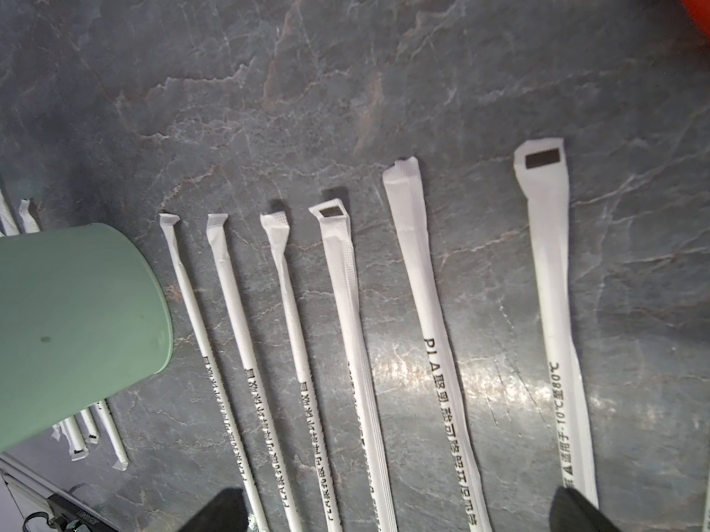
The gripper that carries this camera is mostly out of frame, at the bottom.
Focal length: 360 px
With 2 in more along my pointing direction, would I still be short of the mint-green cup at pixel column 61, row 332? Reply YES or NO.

YES.

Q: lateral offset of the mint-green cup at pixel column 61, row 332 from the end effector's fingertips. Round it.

Left: 7 in.

